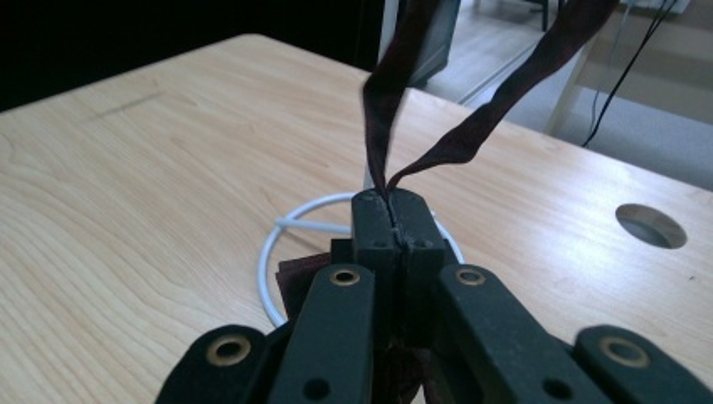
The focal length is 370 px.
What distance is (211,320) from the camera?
209 millimetres

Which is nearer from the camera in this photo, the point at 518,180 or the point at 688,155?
the point at 518,180

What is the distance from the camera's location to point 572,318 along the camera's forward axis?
8.75 inches

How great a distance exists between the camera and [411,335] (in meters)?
0.081

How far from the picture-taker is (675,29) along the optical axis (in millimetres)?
1069

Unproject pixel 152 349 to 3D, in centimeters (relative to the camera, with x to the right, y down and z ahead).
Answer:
(-10.9, 7.9, 19.5)

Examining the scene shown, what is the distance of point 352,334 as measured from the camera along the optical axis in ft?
0.187

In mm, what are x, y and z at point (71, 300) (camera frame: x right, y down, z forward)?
(-168, 59, 215)

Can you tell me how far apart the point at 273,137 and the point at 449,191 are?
0.173 m

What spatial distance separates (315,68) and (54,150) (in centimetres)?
29.4

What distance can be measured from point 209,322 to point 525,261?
0.686 ft

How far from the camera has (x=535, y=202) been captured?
0.300m

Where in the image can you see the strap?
(483, 127)

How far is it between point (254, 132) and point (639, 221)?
34.3cm

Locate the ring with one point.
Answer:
(268, 246)

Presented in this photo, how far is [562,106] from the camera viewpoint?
138.5 cm

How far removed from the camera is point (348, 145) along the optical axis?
1.133 ft

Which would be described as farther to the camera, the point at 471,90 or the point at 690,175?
the point at 471,90
